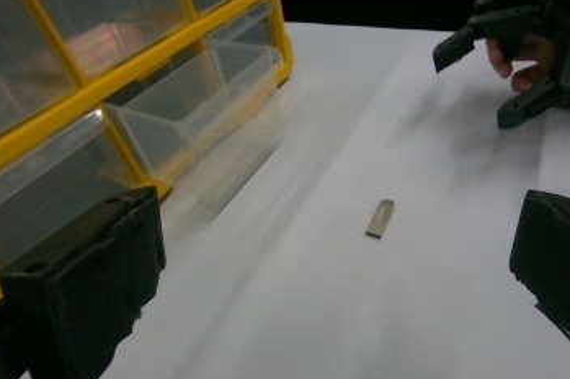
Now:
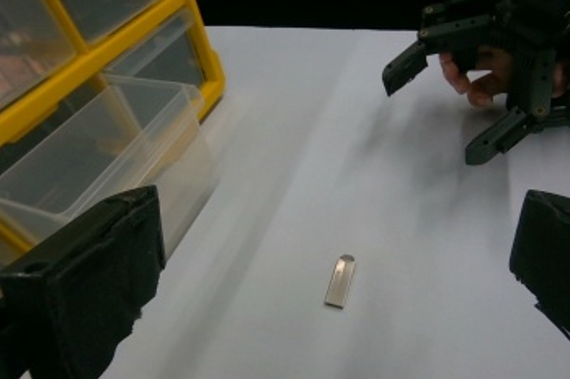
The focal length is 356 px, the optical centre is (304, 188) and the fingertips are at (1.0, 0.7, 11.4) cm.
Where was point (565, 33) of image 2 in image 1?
out of view
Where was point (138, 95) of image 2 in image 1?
[228, 57]
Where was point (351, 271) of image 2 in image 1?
[390, 211]
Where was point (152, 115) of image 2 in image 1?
[237, 72]
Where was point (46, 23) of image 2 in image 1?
out of view
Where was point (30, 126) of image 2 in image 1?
[135, 80]
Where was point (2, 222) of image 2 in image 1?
[124, 140]
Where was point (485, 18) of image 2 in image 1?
[529, 8]
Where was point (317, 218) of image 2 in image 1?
[365, 171]
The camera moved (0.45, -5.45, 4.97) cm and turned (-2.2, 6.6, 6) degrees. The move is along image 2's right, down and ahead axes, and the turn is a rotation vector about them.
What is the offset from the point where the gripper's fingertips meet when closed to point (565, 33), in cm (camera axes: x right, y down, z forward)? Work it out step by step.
Match in image 1: out of view, so can't triangulate
Depth by eye ≈ 21.9 cm
Right of the camera ≈ 16.3 cm
Down from the camera ≈ -9.6 cm
From the fingertips = (right, down, depth) - fingertips = (16.3, -9.6, 21.9) - (1.0, 0.7, 11.4) = (15.3, -10.3, 10.5) cm
Would the fingertips close on that exact spot? no
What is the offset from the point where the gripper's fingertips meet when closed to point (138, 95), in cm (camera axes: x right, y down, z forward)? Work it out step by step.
Match in image 1: (228, 57)
Lens distortion: small
Corrected for the turn = (228, 57) rotated by (2.2, -6.6, -6) degrees = (167, 48)
Disparity in y = 48 - 95 = -47 px
Pixels from centre = 48 - 188 = -140 px
Depth = (focal length * move down - pixels from centre * move ahead) / disparity = (356 * (-5.45) - (-140) * 4.97) / (-47) = (-1940.2 - (-695.8)) / (-47) = -1244.4 / (-47) = 26.5 cm
Right of the camera = (x - centre x) * depth / focal length = (138 - 304) * 26.5 / 356 = -12.4 cm
Down from the camera = (y - centre y) * depth / focal length = (95 - 188) * 26.5 / 356 = -6.9 cm
From the fingertips = (right, down, depth) - fingertips = (-12.4, -6.9, 26.5) - (1.0, 0.7, 11.4) = (-13.4, -7.6, 15.1) cm
Would the fingertips close on that exact spot? no
